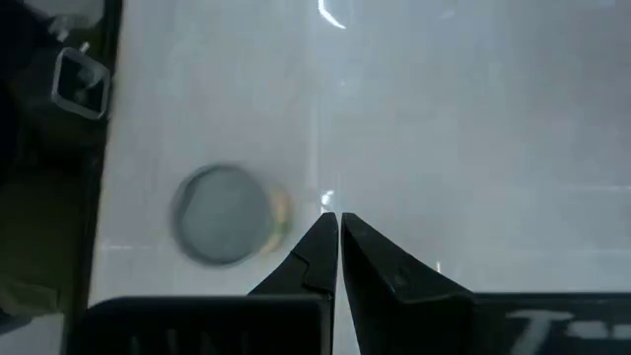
What's the 3D distance the spot at (x=274, y=18) to the spot at (x=258, y=136)?
106 millimeters.

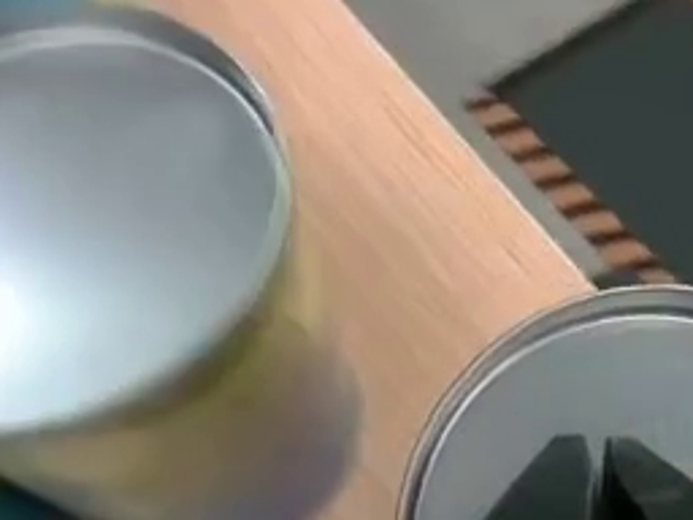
What's the 3D distance the spot at (x=169, y=483) to the spot at (x=1, y=269)?
40 millimeters.

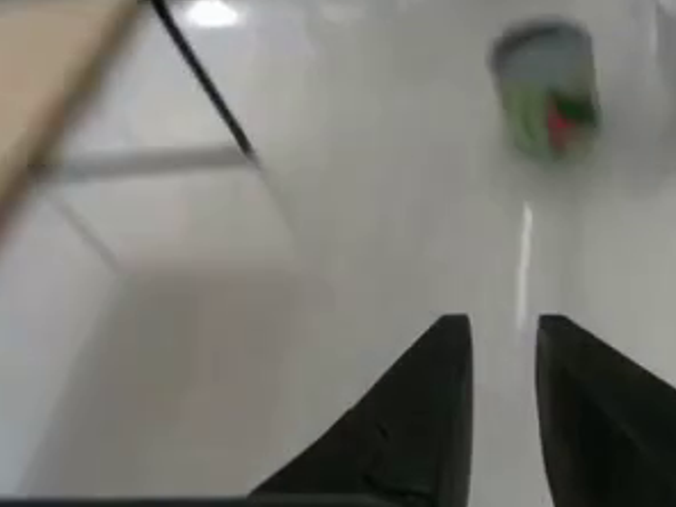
What's the 3D distance the spot at (x=101, y=256) to the spot at (x=65, y=117)?
159 millimeters.

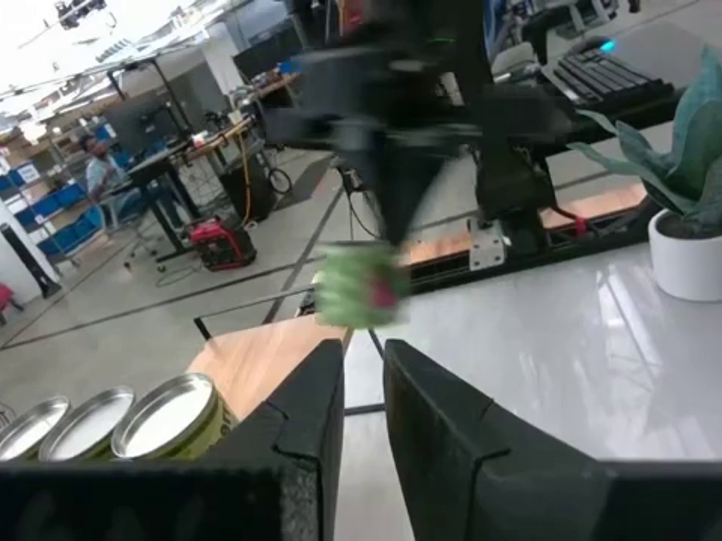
What's the 3D distance the spot at (x=396, y=27) to the spot at (x=358, y=340)?
500 millimeters.

